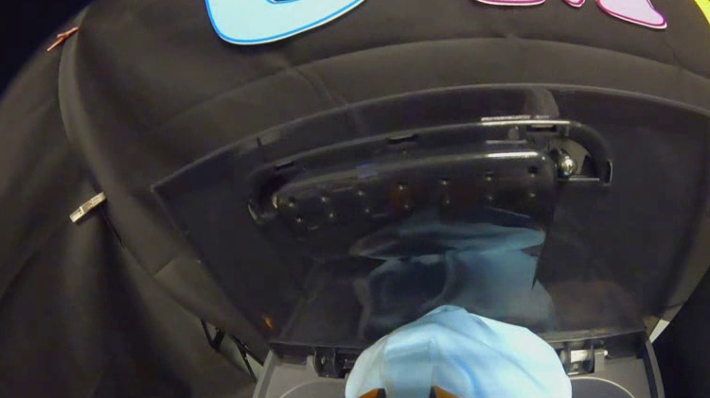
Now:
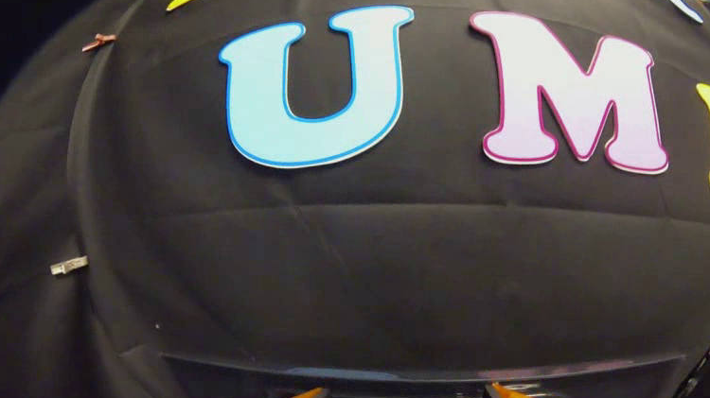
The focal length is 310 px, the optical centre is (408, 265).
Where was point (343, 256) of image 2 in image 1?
[348, 105]
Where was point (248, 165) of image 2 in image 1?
[239, 49]
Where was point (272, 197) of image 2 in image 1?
[268, 66]
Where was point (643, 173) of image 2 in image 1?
[643, 25]
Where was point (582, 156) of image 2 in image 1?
[574, 3]
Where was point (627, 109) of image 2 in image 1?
out of view
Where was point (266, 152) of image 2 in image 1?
[254, 34]
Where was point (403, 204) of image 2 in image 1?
[399, 47]
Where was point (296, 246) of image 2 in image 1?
[301, 105]
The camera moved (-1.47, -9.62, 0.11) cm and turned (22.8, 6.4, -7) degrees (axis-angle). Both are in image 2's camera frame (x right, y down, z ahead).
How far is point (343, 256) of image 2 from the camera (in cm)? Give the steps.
Same point in image 1: (348, 105)
Lens distortion: too large to triangulate
Depth by eye ≈ 46.3 cm
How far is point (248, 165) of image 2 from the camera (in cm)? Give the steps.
Same point in image 1: (239, 49)
Lens distortion: too large to triangulate
Depth by eye ≈ 41.3 cm
